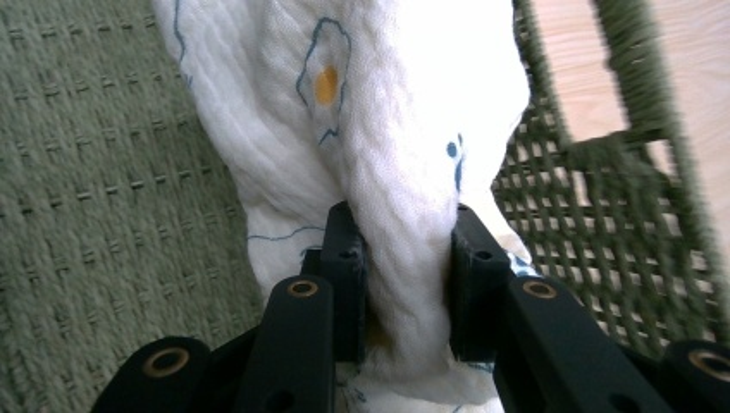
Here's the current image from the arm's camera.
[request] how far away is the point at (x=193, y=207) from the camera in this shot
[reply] 181 millimeters
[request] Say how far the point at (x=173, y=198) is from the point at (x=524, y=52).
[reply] 188 millimeters
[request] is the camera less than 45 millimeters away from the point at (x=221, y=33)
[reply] no
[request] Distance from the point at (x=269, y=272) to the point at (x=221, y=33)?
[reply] 69 millimeters
